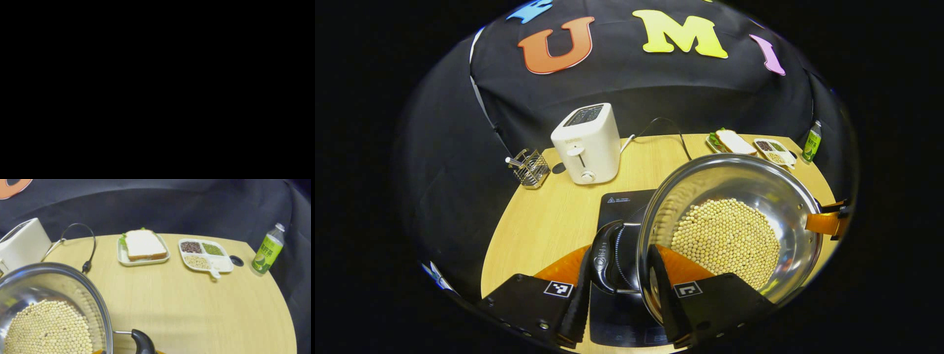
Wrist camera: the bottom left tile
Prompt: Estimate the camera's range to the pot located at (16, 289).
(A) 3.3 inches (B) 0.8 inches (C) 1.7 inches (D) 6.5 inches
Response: (D) 6.5 inches

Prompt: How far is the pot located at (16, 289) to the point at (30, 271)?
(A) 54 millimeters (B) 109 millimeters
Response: (A) 54 millimeters

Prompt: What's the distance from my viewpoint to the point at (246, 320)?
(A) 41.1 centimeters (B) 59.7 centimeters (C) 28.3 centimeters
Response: (C) 28.3 centimeters

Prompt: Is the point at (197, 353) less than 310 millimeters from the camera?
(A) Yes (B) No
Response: (A) Yes

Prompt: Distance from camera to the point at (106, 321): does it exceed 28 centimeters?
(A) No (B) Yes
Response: (A) No

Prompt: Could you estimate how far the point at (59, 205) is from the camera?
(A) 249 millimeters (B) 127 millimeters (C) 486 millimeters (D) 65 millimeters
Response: (C) 486 millimeters

